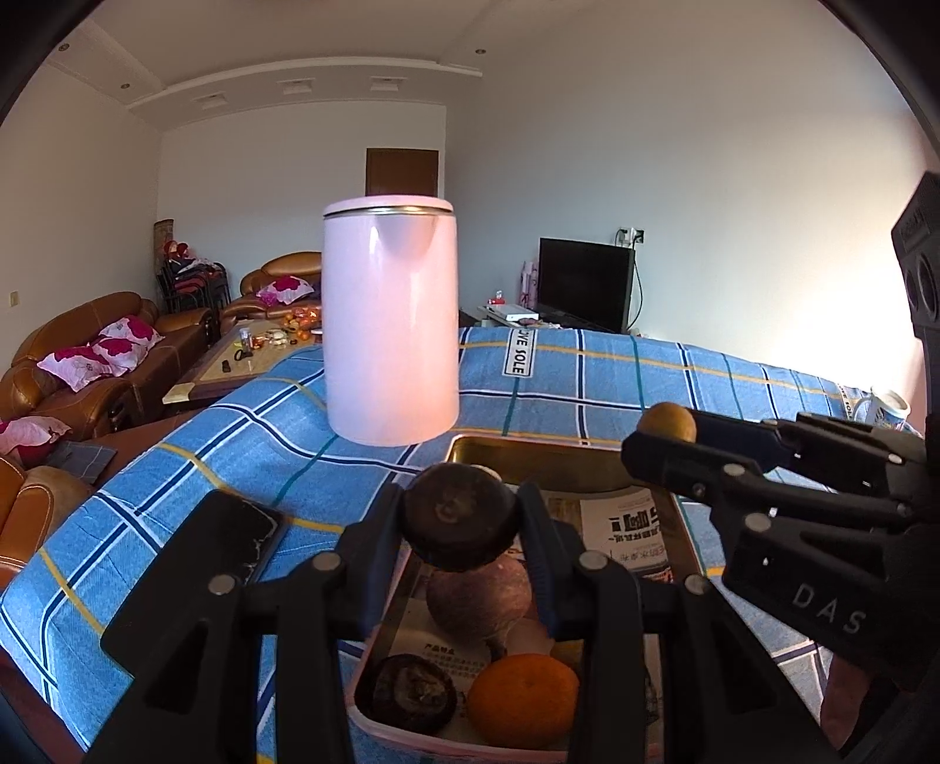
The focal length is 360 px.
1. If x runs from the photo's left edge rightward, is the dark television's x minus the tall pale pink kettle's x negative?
No.
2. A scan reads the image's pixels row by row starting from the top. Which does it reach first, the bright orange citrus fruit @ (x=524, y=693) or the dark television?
The dark television.
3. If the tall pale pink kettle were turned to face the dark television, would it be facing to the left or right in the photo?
Right.
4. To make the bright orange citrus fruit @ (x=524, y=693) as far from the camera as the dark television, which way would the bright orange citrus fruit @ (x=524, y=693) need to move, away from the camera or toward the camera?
Away from the camera.
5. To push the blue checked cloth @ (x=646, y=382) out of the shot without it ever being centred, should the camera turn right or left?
Left.
